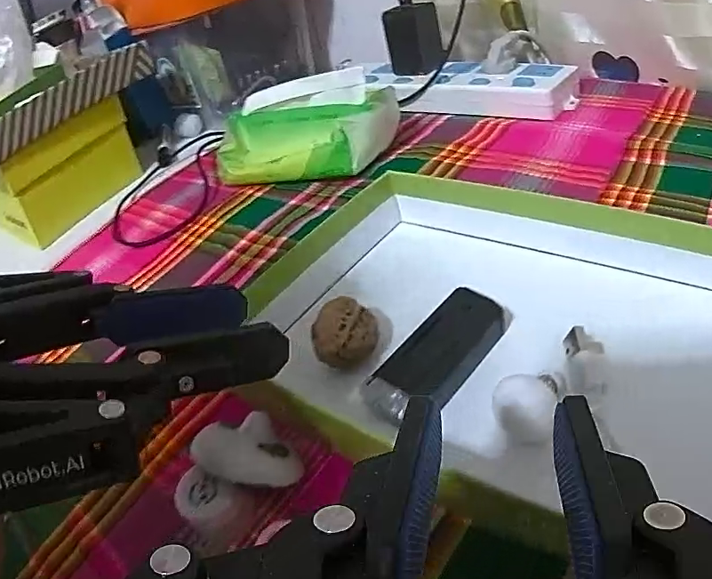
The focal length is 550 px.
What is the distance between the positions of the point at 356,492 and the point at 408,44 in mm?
461

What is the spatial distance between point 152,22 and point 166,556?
602 millimetres

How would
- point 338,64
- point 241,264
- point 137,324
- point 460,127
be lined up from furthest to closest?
point 338,64, point 460,127, point 241,264, point 137,324

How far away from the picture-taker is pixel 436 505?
0.179 meters

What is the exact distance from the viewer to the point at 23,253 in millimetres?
494

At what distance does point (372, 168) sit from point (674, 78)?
0.287 m

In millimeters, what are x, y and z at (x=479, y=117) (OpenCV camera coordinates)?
(100, -144, 435)

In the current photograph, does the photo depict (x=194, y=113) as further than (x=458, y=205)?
Yes

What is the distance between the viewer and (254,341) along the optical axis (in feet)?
0.562

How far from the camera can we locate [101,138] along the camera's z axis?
19.88 inches

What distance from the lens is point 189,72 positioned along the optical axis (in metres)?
0.576

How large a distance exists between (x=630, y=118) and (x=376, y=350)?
0.955ft

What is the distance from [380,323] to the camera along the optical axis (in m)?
0.263

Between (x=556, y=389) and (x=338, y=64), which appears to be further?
(x=338, y=64)

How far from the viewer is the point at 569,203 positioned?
0.238 m

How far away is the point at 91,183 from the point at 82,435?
1.543 feet

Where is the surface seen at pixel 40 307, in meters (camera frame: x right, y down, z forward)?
(-0.115, 0.007, 0.173)

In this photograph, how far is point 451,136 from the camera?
41.4 centimetres

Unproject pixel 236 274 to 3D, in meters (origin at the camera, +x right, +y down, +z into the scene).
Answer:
(-0.075, -0.009, 0.337)

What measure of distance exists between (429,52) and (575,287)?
0.327 meters

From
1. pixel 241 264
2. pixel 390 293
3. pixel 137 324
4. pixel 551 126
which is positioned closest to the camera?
pixel 137 324

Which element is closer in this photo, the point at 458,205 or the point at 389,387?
the point at 389,387

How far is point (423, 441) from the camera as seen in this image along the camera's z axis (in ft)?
0.334
